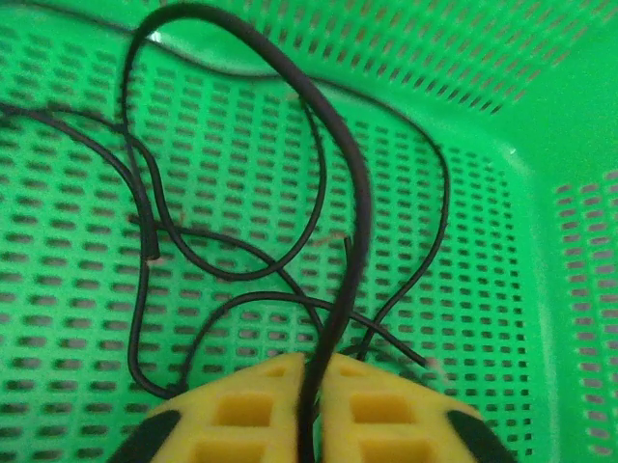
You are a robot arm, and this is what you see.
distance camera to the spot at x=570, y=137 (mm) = 198
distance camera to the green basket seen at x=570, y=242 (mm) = 200
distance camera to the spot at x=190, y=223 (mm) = 149
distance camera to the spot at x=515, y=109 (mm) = 203
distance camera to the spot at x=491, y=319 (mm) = 188
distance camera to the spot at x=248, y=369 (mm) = 80
